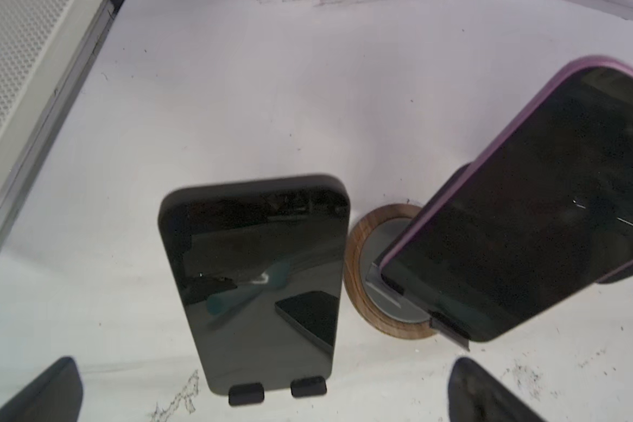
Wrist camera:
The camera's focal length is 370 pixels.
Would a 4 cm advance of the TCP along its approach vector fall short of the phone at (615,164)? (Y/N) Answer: Y
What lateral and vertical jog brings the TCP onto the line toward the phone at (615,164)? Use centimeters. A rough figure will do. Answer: 13 cm right, 3 cm up
